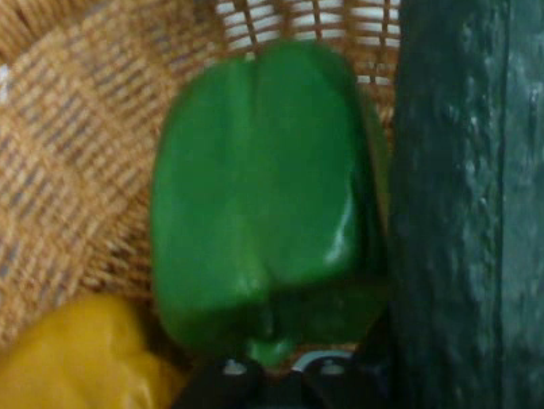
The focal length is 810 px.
the cucumber near (500, 138) distance to camera: 12.8 cm
depth reading for the green bell pepper near (263, 207): 20.0 cm
depth of the yellow pepper near (68, 408): 20.8 cm
distance from the yellow pepper near (68, 408) to the cucumber near (500, 138): 13.3 cm
closer: the point at (379, 16) or the point at (289, 159): the point at (289, 159)
